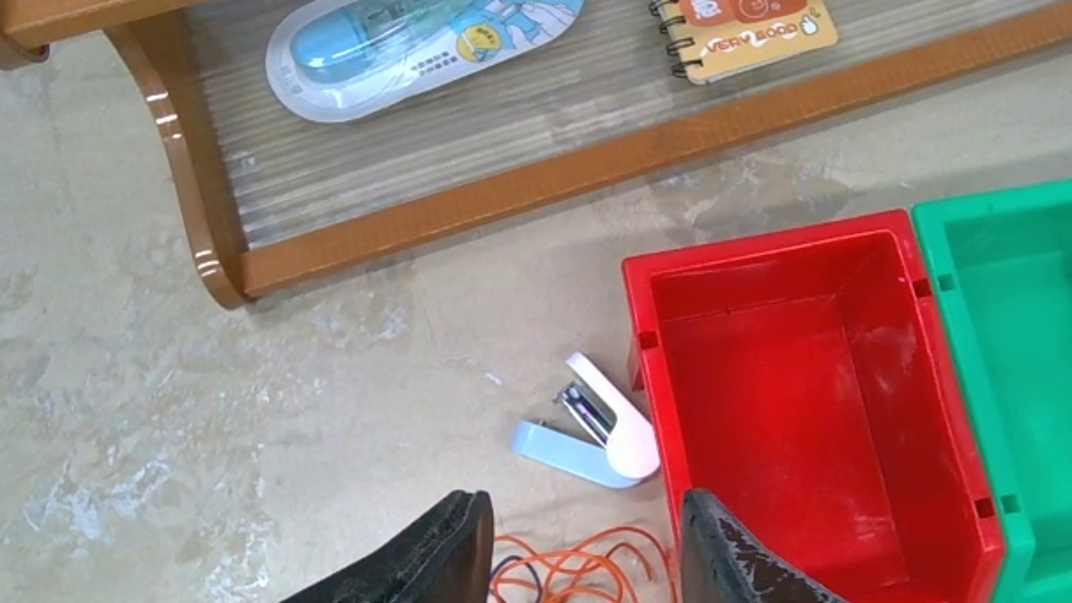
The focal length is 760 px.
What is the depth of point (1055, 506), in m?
0.363
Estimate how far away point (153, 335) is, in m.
0.369
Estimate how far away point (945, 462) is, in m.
0.300
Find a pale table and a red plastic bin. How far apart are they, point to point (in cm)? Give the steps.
Pale table: pixel (75, 391), depth ≈ 36.3 cm
Red plastic bin: pixel (765, 241), depth ≈ 30.4 cm
Gap across the image ≈ 32.7 cm
Depth gap = 36.3 - 30.4 = 5.9 cm
Total distance = √(gap across the image² + depth gap²) = √(32.7² + 5.9²) = 33.2 cm
